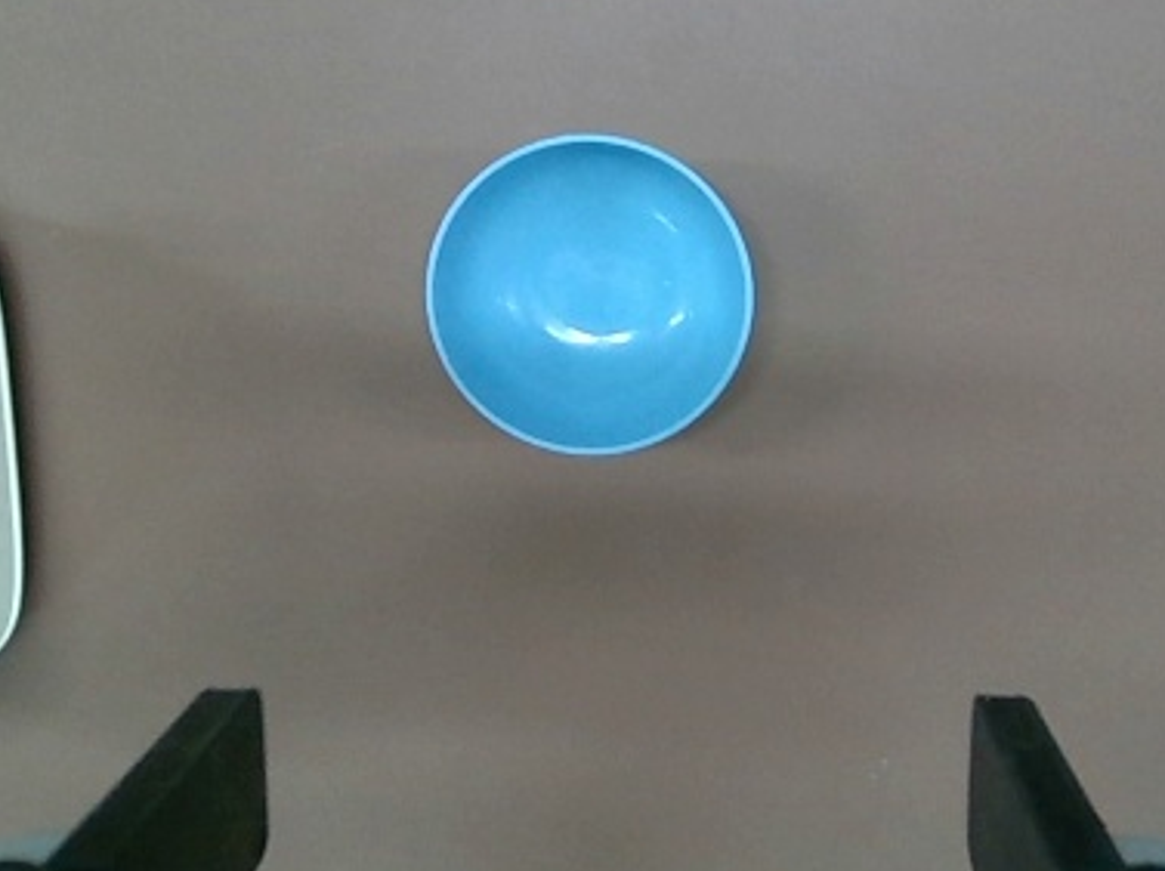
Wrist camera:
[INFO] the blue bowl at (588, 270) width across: 5 in
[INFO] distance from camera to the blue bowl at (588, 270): 21 in
